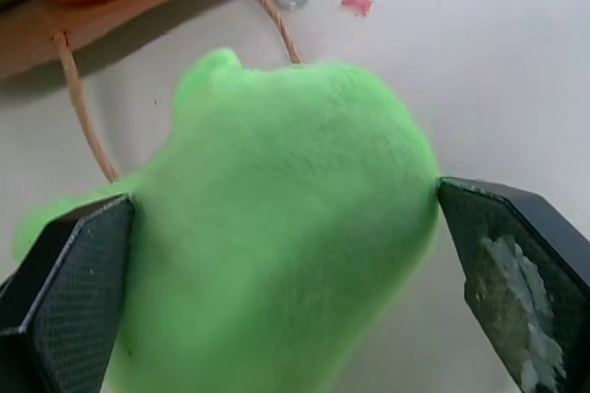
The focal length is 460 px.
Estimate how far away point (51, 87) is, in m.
0.18
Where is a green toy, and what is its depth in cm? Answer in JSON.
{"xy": [277, 232], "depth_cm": 8.8}
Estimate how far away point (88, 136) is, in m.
0.17
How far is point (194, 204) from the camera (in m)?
0.09
